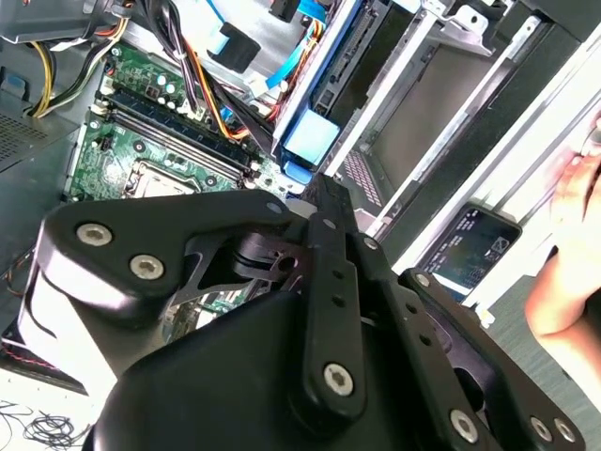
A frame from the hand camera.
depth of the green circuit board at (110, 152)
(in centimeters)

36.2 centimeters

